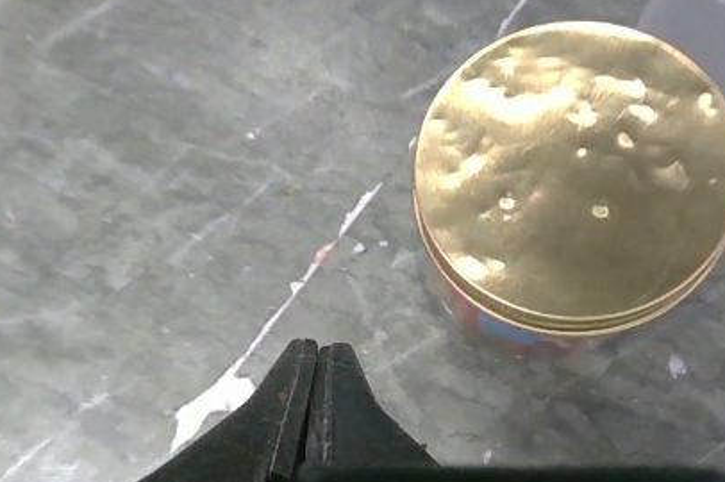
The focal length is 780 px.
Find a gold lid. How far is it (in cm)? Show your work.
Position in the image: (575, 145)
Edge pixels: (578, 24), (578, 331)
Size in pixels = 331 − 24 = 307 px
True size ≈ 8.3 cm
Distance = focal length × true size / size in pixels = 780 × 8.3 / 307 = 21.1 cm
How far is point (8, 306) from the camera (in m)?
0.28
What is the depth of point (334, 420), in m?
0.10
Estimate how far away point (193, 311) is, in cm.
26.9
